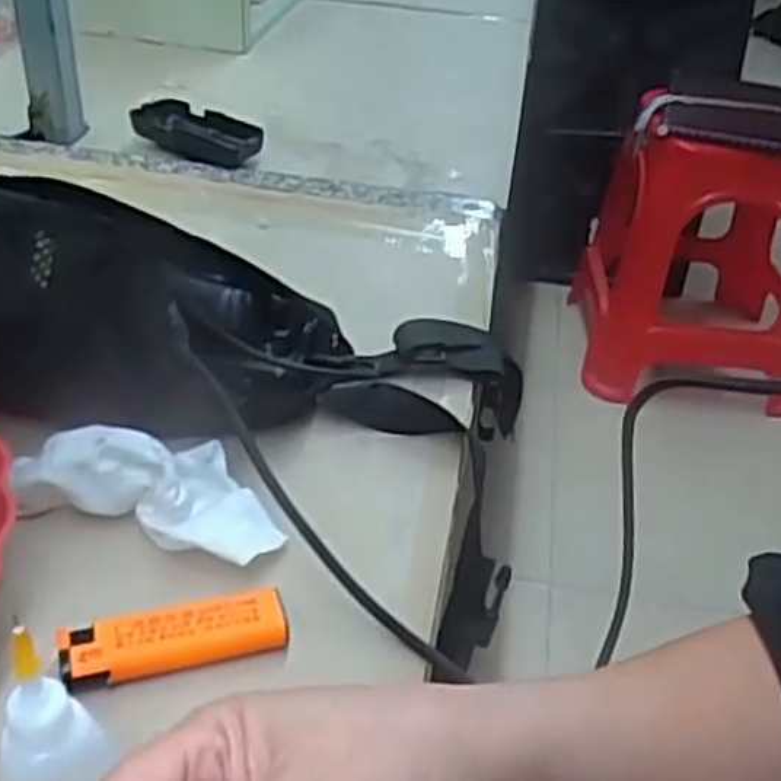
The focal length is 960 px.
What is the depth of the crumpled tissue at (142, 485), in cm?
41.0
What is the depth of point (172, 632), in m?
0.347
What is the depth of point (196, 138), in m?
0.786
